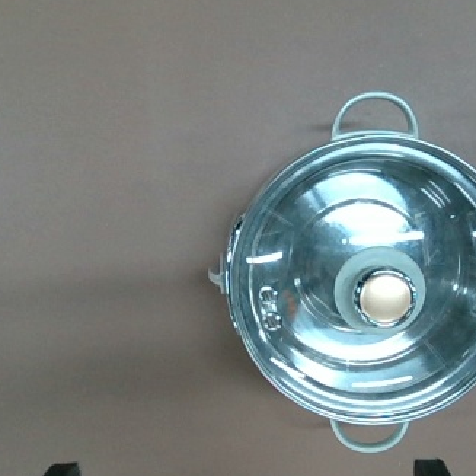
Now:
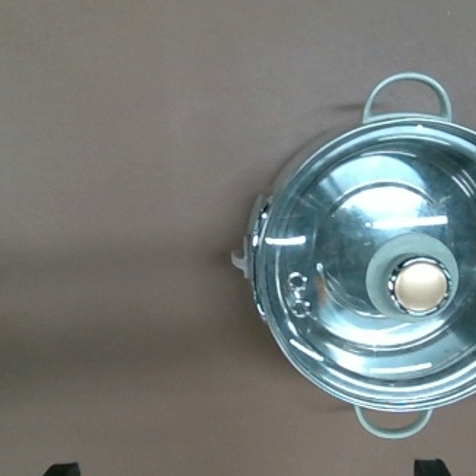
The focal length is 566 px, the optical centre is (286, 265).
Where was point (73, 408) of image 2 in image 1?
[60, 424]
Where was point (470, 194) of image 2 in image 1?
[442, 209]
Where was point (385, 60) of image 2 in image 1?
[359, 81]
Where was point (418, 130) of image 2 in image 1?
[385, 146]
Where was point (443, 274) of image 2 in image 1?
[407, 286]
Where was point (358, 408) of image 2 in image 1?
[334, 421]
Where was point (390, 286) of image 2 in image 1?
[355, 297]
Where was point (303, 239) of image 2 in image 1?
[280, 255]
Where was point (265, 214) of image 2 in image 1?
[238, 230]
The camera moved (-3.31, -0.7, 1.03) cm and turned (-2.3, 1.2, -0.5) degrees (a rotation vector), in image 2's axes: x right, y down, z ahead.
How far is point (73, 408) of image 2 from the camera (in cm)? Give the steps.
Match in image 1: (60, 424)
Lens distortion: small
With the camera's turn undone = (60, 424) rotated by (2.3, -1.2, 0.5) degrees = (47, 399)
Parallax in x = 47 - 73 = -26 px
Pixels from centre = 47 - 286 = -239 px
Depth = (focal length × move right - pixels from centre × move ahead) / parallax = (566 × (-3.31) - (-239) × 1.03) / (-26) = (-1873.46 - (-246.17)) / (-26) = -1627.29 / (-26) = 62.6 cm
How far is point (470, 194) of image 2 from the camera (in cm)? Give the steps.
Match in image 1: (442, 209)
Lens distortion: small
With the camera's turn undone = (442, 209) rotated by (2.3, -1.2, 0.5) degrees = (431, 188)
Parallax in x = 431 - 470 = -39 px
Pixels from centre = 431 - 286 = 145 px
Depth = (focal length × move right - pixels from centre × move ahead) / parallax = (566 × (-3.31) - 145 × 1.03) / (-39) = (-1873.46 - 149.35) / (-39) = -2022.81 / (-39) = 51.9 cm
